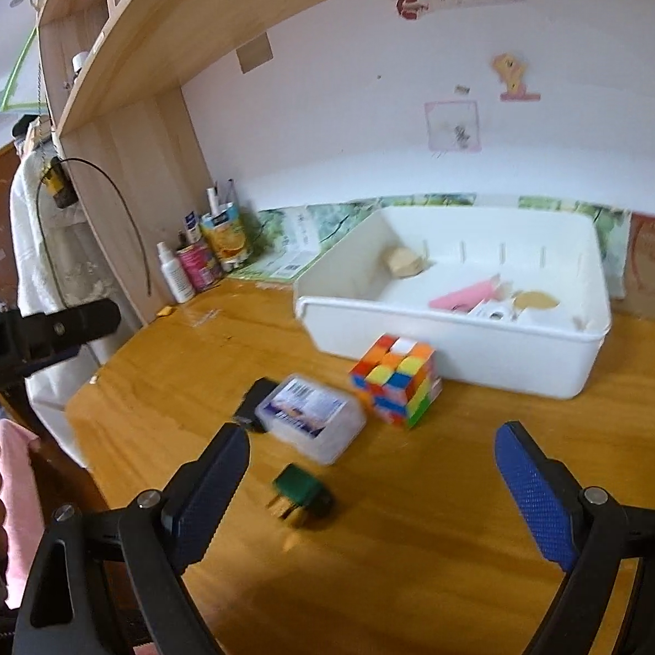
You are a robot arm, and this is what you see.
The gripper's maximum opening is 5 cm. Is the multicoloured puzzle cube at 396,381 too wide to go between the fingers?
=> Yes
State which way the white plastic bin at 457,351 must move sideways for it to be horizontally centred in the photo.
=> Left
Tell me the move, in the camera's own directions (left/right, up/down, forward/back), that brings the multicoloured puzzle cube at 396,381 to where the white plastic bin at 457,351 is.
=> 5.5 cm to the right, 2.2 cm up, 2.3 cm forward
